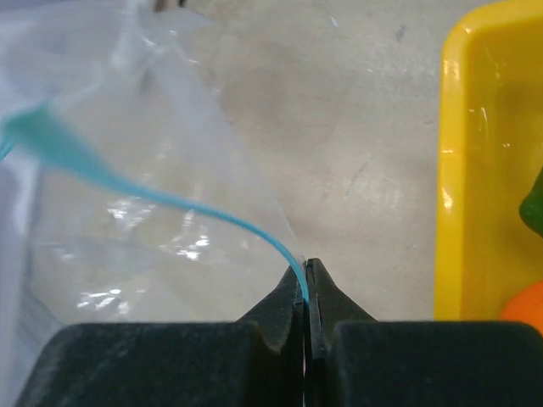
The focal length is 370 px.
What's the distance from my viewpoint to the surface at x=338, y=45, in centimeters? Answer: 25.9 cm.
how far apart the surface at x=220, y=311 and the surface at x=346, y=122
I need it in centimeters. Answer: My estimate is 18.8 cm.
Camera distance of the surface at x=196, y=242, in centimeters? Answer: The surface at x=196, y=242 sits about 33.7 cm away.
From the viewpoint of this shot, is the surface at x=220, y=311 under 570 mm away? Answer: Yep
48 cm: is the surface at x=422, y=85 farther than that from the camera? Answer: Nope
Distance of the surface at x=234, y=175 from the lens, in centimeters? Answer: It's roughly 31.7 cm from the lens.
